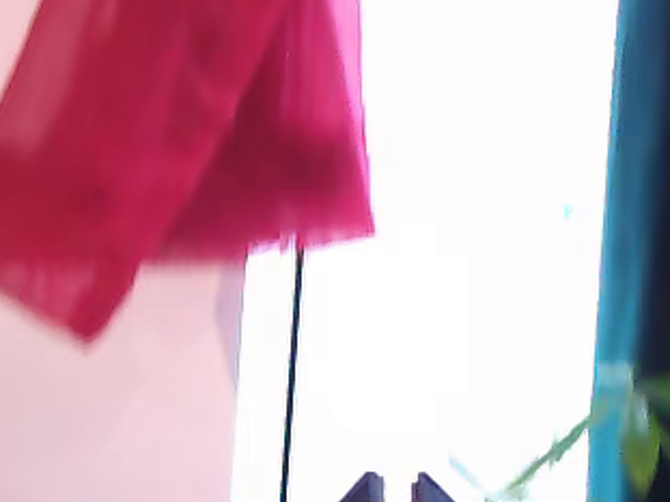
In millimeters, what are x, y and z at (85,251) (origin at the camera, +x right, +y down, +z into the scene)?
(-105, 0, 418)

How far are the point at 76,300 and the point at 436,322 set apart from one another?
0.180 m

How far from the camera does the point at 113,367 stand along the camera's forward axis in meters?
0.447

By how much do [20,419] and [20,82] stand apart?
150mm

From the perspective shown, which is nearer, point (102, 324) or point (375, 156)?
point (102, 324)

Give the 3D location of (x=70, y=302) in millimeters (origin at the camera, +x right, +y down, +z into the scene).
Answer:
(-108, 21, 407)

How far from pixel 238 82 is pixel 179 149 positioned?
0.043 metres

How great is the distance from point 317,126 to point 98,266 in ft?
0.433

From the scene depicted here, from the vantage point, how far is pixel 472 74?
0.514m

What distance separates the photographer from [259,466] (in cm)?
44.7

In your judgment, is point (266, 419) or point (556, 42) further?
point (556, 42)

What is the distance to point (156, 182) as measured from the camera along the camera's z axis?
1.419 ft

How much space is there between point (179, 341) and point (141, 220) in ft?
0.197

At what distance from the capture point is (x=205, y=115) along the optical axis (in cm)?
44.6

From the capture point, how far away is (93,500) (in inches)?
17.21

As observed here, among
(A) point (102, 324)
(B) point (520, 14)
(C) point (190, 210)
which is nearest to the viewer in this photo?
(A) point (102, 324)

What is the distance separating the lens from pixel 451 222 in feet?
1.648

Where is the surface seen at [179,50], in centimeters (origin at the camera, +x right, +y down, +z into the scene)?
(-6.9, -8.9, 44.4)

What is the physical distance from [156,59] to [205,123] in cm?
3.5

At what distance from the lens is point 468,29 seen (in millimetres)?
516

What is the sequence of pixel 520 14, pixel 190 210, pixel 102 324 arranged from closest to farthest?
pixel 102 324
pixel 190 210
pixel 520 14

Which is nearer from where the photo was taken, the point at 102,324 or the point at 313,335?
the point at 102,324

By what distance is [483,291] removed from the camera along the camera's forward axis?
0.496 m
